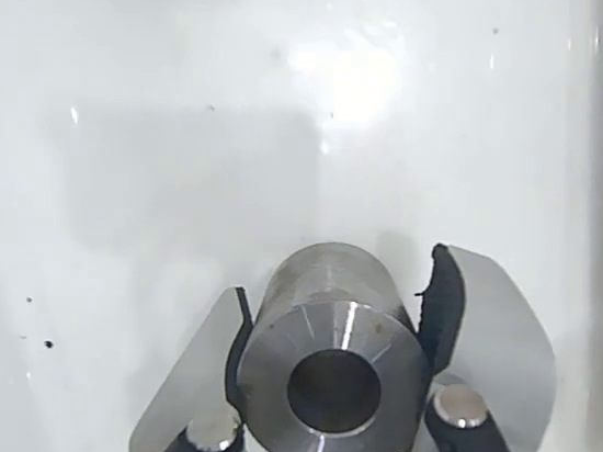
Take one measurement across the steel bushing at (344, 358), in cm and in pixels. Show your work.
Actual size ≈ 3.5 cm
Edges: (240, 358), (424, 358)
Size in pixels = 424 − 240 = 184 px
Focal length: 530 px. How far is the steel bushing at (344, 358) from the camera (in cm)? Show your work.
Depth = focal length × actual size ÷ size in pixels = 530 × 3.5 ÷ 184 = 10.1 cm
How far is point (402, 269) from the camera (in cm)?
14.9
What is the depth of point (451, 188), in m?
0.142
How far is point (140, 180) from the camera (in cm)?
14.3
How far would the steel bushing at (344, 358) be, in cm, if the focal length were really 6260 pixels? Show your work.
Depth = focal length × actual size ÷ size in pixels = 6260 × 3.5 ÷ 184 = 119.1 cm
